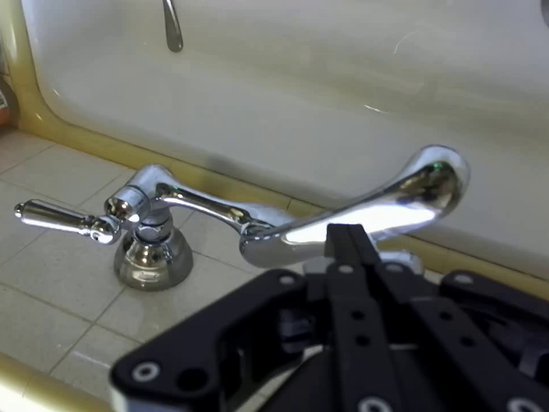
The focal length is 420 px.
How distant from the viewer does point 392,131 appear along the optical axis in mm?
555

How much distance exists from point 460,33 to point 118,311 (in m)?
0.468

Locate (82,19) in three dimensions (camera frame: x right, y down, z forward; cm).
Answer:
(-24.6, -23.9, 53.4)

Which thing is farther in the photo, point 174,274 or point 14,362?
point 174,274

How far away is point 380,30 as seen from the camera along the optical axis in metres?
0.511

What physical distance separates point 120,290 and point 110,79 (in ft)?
1.065

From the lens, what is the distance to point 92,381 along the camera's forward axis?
1.008 ft

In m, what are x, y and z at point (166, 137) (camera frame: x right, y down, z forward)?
(-0.133, -0.084, 0.510)

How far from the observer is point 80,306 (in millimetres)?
353

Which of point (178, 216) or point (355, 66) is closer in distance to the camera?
point (178, 216)

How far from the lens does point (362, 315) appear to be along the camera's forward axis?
0.097 metres

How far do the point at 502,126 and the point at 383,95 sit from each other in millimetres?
149

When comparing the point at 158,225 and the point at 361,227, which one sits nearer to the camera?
the point at 361,227

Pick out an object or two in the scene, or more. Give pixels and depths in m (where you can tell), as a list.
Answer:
- faucet nozzle (381, 213)
- sink (241, 114): 0.554 m

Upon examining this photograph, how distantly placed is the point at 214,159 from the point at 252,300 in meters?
0.403

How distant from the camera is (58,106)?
53.1 centimetres

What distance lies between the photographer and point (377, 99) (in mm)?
559

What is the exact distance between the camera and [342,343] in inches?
3.44
